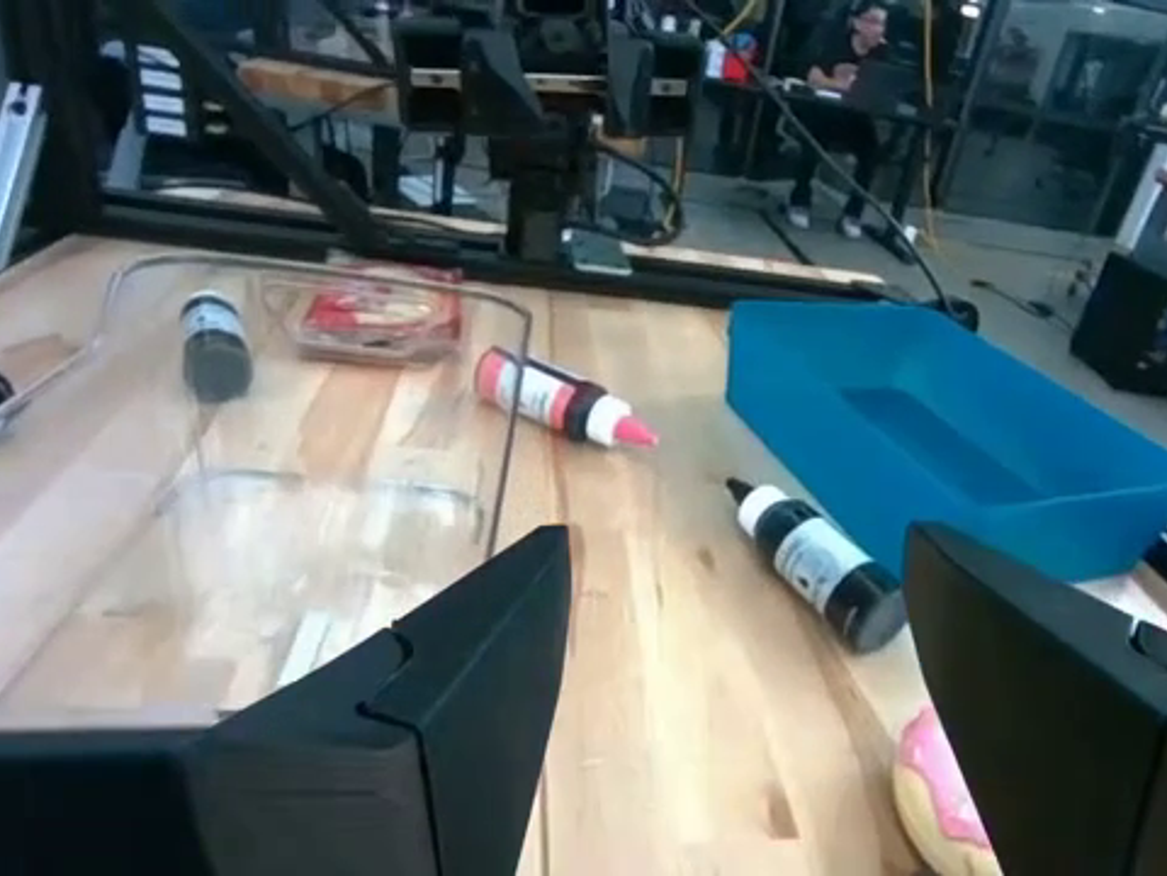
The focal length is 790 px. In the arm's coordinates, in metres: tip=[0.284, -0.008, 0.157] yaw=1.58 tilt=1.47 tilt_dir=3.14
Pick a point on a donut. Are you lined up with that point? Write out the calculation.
Donut: at (942, 823)
Going straight down, the gripper lands: below the picture
Gap right in the picture ≈ 0.096 m
Gap up in the picture ≈ 0.083 m
Picture right, in the arm's axes = (cos(yaw), sin(yaw)) = (cos(1.58), sin(1.58)) = (-0.009, 1.000)
Picture up, in the arm's axes = (-sin(yaw), cos(yaw)) = (-1.000, -0.009)
Move = gap right × picture right + gap up × picture up = 0.096 × (-0.009, 1.000) + 0.083 × (-1.000, -0.009) = (-0.084, 0.095) m
Target = tip + move = (0.284, -0.008) + (-0.084, 0.095) = (0.200, 0.087) m
Length of the move = √((-0.084)² + 0.095²) = 0.127 m
Lined up (within 0.02 m)? 0.127 ≥ 0.02, so no
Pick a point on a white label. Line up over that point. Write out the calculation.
White label: at (818, 556)
Going straight down, the gripper lands: below the picture
Gap right in the picture ≈ 0.071 m
Gap up in the picture ≈ 0.212 m
Picture right, in the arm's axes = (cos(yaw), sin(yaw)) = (cos(1.58), sin(1.58)) = (-0.009, 1.000)
Picture up, in the arm's axes = (-sin(yaw), cos(yaw)) = (-1.000, -0.009)
Move = gap right × picture right + gap up × picture up = 0.071 × (-0.009, 1.000) + 0.212 × (-1.000, -0.009) = (-0.213, 0.069) m
Target = tip + move = (0.284, -0.008) + (-0.213, 0.069) = (0.071, 0.061) m
Length of the move = √((-0.213)² + 0.069²) = 0.224 m
Lined up already (within 0.02 m)? 0.224 ≥ 0.02, so no
